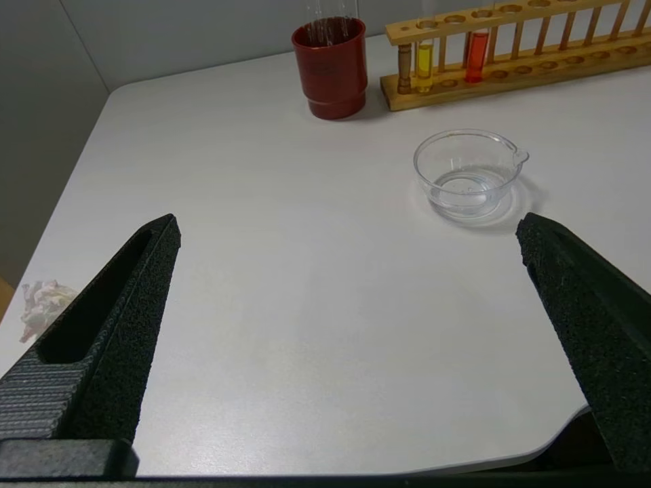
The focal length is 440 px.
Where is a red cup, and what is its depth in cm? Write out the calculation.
Position in the image: (331, 65)
Endpoints: (299, 70), (365, 67)
Size in pixels = √((365 - 299)² + (70 - 67)²) = 66 px
Physical size ≈ 7.3 cm
Distance = focal length · physical size / size in pixels = 440 · 7.3 / 66 = 48.7 cm
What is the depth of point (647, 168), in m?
0.376
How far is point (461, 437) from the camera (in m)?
0.255
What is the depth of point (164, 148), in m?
0.526
